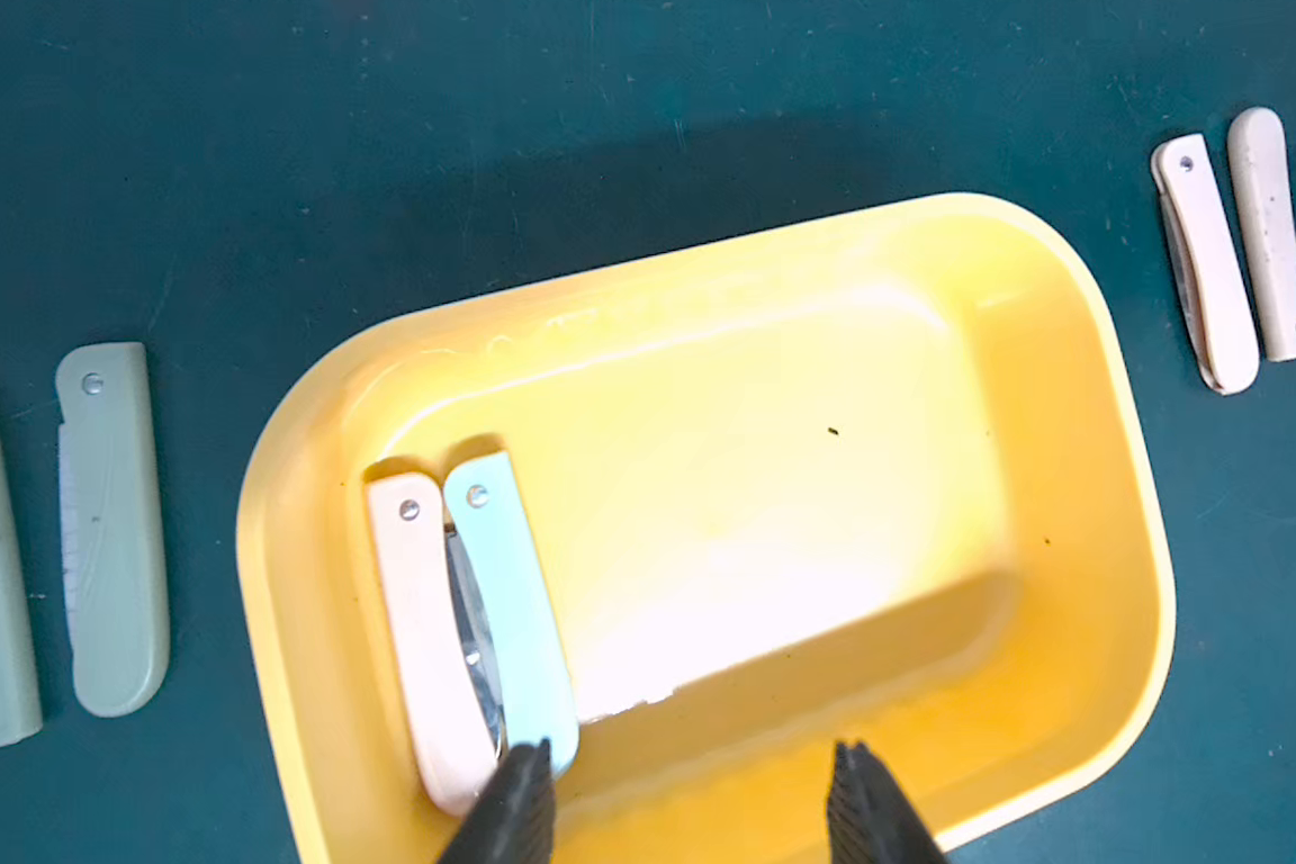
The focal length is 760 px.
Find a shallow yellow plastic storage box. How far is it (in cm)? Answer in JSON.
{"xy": [817, 424], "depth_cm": 26.5}
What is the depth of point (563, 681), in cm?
23.5
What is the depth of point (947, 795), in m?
0.21
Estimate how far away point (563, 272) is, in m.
0.25
